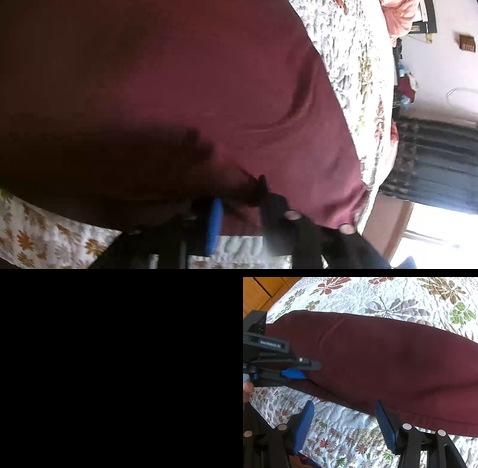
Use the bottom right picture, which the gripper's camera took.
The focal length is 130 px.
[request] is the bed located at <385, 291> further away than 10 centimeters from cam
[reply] yep
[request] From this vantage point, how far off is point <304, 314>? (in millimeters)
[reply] 294
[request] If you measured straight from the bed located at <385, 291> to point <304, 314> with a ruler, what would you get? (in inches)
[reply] 8.8
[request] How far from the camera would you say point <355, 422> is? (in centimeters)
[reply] 15.5
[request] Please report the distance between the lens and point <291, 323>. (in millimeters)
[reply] 298
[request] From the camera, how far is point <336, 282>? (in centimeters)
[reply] 37.0
